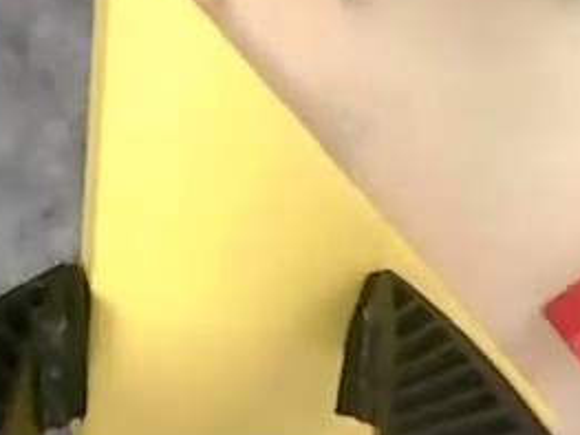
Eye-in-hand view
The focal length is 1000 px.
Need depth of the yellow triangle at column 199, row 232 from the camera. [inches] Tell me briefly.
Around 4.7 inches.
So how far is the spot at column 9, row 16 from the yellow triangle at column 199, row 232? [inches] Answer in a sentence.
It's about 1.3 inches.
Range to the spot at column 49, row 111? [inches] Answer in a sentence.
It's about 4.6 inches away.
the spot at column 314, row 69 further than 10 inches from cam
No
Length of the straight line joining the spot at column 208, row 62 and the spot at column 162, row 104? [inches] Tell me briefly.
Looks like 0.3 inches.
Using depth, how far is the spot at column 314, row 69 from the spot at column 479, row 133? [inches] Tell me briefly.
Straight line: 0.9 inches.
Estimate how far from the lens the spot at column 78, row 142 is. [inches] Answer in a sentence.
The camera is 4.7 inches from the spot at column 78, row 142.
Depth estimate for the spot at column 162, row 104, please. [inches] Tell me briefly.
Estimated at 4.4 inches.
